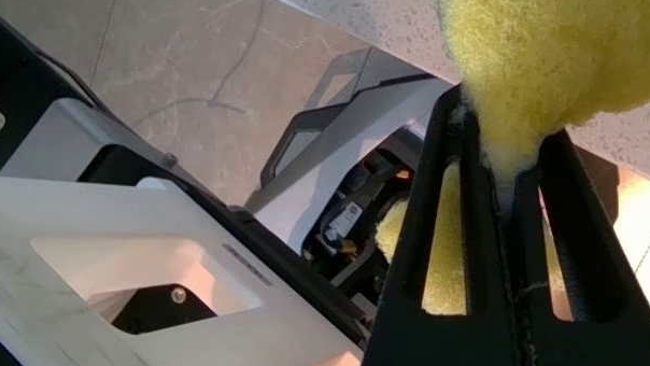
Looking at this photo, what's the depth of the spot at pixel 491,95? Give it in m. 0.115 meters
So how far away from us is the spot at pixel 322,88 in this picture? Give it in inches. 54.6 inches
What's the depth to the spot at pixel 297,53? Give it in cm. 140.5 centimeters
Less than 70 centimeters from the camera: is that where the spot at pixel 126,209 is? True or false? true
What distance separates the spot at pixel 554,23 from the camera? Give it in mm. 107 millimeters
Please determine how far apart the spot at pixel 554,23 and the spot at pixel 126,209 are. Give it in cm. 32.5 centimeters
